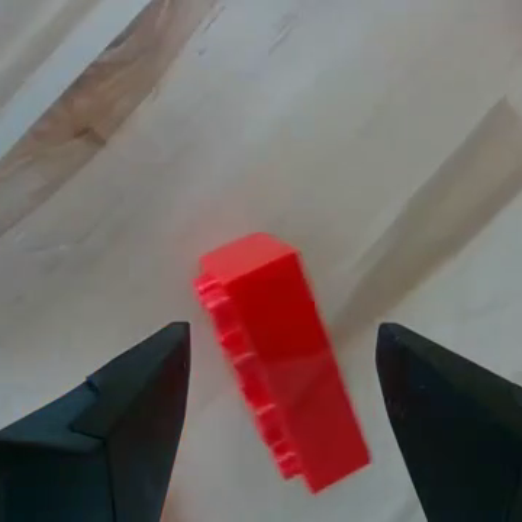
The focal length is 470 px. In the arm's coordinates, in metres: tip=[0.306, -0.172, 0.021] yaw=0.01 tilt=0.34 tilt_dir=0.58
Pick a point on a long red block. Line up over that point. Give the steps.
Long red block: pixel (284, 357)
Going straight down, the gripper lands at: (287, 343)
Offset right in the image ~ 0.000 m
Offset up in the image ~ -0.004 m
Image right, in the arm's axes = (cos(yaw), sin(yaw)) = (cos(0.01), sin(0.01)) = (1.000, 0.010)
Image up, in the arm's axes = (-sin(yaw), cos(yaw)) = (-0.010, 1.000)
Move = offset right * image right + offset up * image up = 0.000 * (1.000, 0.010) + (-0.004) * (-0.010, 1.000) = (0.000, -0.004) m
Goal = tip + move = (0.306, -0.172) + (0.000, -0.004) = (0.306, -0.176) m
Length of the move = sqrt(0.000**2 + (-0.004)**2) = 0.004 m
Lined up before moving (within 0.02 m)? 0.004 < 0.02, so yes
